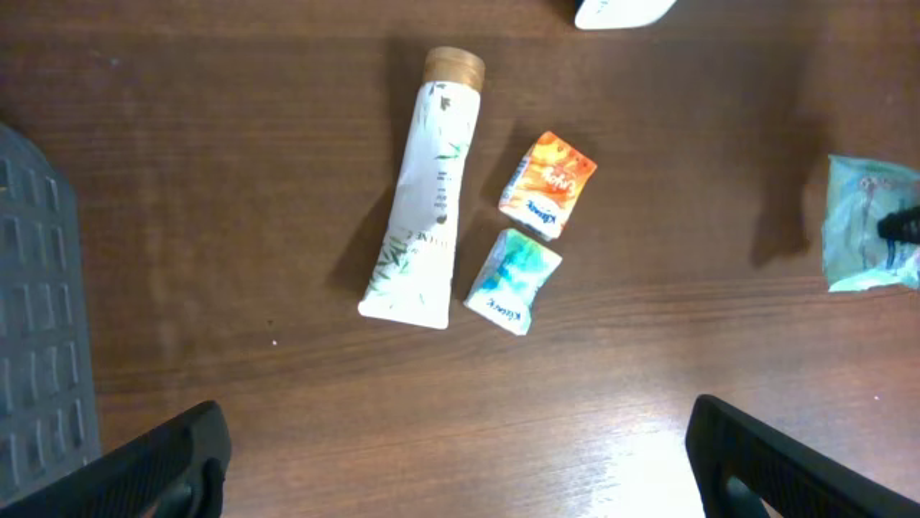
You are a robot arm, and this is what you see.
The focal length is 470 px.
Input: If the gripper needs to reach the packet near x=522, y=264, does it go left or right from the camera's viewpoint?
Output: right
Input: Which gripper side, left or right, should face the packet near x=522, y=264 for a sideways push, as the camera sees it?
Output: right
